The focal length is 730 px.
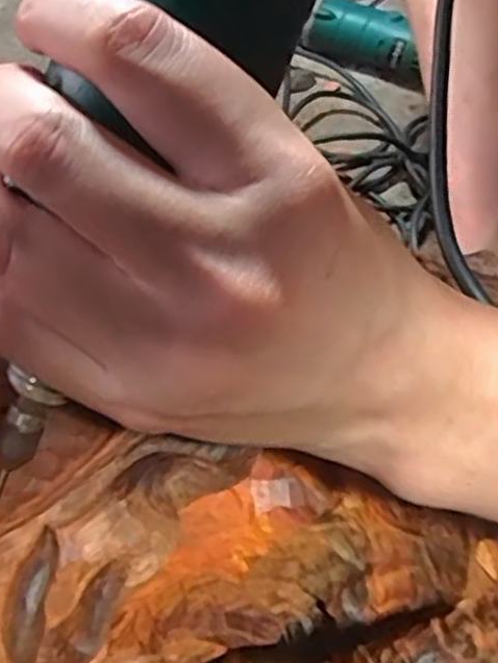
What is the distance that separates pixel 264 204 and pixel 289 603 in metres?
0.21

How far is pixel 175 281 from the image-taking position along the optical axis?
13.5 cm

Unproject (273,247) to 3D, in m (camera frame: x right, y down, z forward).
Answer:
(0.004, -0.016, 0.136)

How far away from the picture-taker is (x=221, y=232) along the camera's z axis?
0.13 m

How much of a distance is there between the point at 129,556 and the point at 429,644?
0.340ft

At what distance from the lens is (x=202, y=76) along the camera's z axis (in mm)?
129

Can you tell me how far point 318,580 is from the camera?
0.29m

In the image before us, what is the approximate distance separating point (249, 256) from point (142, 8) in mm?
50

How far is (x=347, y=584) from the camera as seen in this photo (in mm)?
286

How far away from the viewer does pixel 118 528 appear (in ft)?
0.65

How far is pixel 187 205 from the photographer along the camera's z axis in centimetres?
13.2

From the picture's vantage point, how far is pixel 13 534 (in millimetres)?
193

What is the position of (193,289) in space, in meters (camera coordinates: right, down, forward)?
(-0.011, -0.008, 0.136)

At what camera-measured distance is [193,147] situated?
5.23 inches

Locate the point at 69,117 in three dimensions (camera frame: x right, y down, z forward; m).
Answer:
(-0.033, -0.040, 0.127)

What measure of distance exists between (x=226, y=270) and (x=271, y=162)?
2.2 cm

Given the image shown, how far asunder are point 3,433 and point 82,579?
0.146ft
